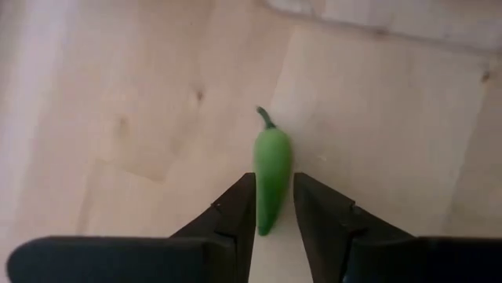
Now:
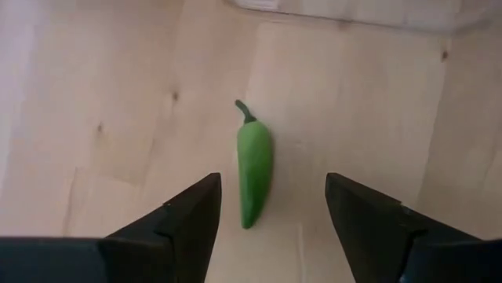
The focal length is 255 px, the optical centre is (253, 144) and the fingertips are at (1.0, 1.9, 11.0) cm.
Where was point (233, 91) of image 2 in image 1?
[259, 94]
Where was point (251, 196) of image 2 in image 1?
[268, 204]
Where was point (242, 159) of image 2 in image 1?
[259, 167]
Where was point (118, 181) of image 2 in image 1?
[138, 177]
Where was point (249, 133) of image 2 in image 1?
[268, 140]
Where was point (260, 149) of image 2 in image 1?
[278, 157]
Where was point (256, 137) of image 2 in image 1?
[275, 145]
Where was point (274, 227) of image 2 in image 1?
[289, 236]
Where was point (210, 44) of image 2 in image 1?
[239, 45]
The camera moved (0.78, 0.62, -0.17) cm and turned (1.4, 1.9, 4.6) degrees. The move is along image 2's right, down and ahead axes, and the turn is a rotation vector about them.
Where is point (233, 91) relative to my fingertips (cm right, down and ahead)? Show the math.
Same point in image 1: (259, 94)
Lens distortion: small
With the camera's turn undone = (259, 94) rotated by (-1.4, -1.9, -4.6) degrees = (247, 100)
Disparity in x = 247 - 233 = 14 px
Pixels from centre = 247 - 253 = -6 px
Depth = (focal length * move right - pixels from centre * move ahead) / disparity = (255 * 0.78 - (-6) * (-0.17)) / 14 = (198.9 - 1.02) / 14 = 197.88 / 14 = 14.1 cm
Right of the camera = (x - centre x) * depth / focal length = (233 - 253) * 14.1 / 255 = -1.1 cm
Down from the camera = (y - centre y) * depth / focal length = (91 - 144) * 14.1 / 255 = -2.9 cm
Offset = (right, down, depth) - fingertips = (-1.1, -2.9, 14.1) - (1.0, 1.9, 11.0) = (-2.1, -4.8, 3.1) cm
If I closed now, would that point be between the fingertips? no
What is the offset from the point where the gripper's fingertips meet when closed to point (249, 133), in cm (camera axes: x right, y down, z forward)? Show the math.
Same point in image 1: (268, 140)
Lens distortion: small
With the camera's turn undone = (268, 140) rotated by (-1.4, -1.9, -4.6) degrees = (259, 145)
Disparity in y = 145 - 133 = 12 px
Pixels from centre = 145 - 144 = 1 px
Depth = (focal length * move down - pixels from centre * move ahead) / disparity = (255 * 0.62 - 1 * (-0.17)) / 12 = (158.1 - (-0.17)) / 12 = 158.27 / 12 = 13.2 cm
Right of the camera = (x - centre x) * depth / focal length = (249 - 253) * 13.2 / 255 = -0.2 cm
Down from the camera = (y - centre y) * depth / focal length = (133 - 144) * 13.2 / 255 = -0.6 cm
Offset = (right, down, depth) - fingertips = (-0.2, -0.6, 13.2) - (1.0, 1.9, 11.0) = (-1.2, -2.5, 2.2) cm
If I closed now, would that point be between the fingertips? no
